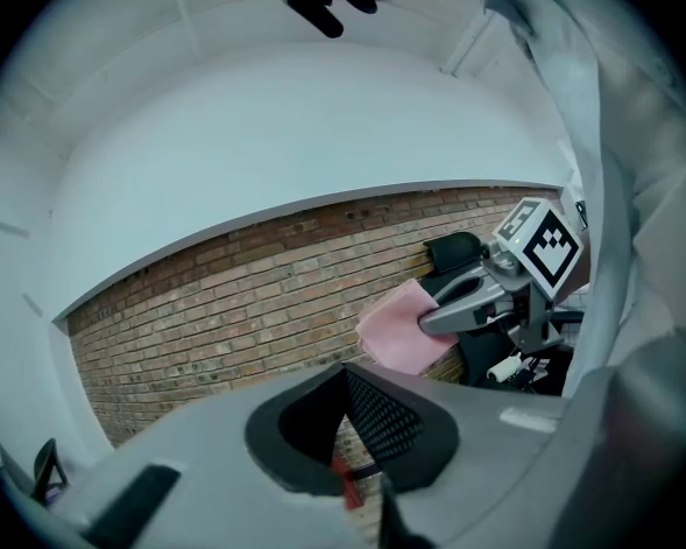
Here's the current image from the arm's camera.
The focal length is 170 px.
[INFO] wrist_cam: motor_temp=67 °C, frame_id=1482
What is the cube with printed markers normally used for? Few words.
Tracking position and orientation
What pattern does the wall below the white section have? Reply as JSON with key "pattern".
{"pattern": "brick"}
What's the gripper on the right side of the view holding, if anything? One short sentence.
It's holding a pink, cloth-like square.
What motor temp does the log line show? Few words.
67 °C
Let me know the depth of pixel (383, 247). A rough figure will do.
32 inches
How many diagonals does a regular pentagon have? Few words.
Five diagonals
